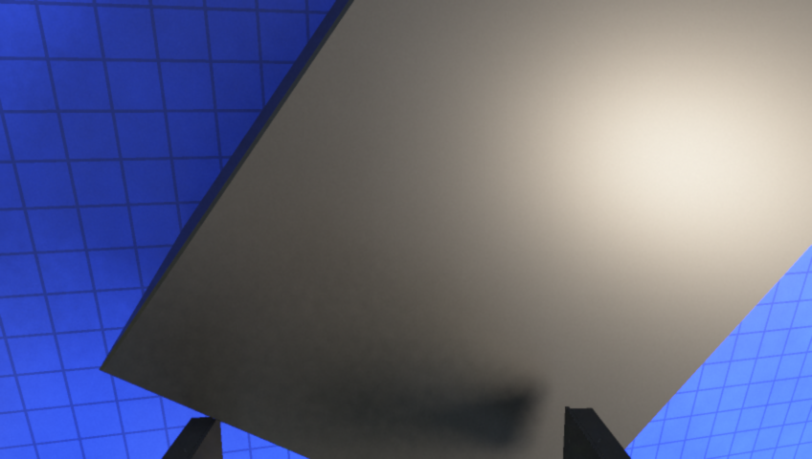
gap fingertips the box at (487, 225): 6.5 cm
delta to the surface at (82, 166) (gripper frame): 11.5 cm left / 7.2 cm up / 7.0 cm forward
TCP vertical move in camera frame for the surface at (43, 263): Up
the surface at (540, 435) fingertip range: 4.3 cm
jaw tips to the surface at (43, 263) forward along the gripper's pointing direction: 7.4 cm
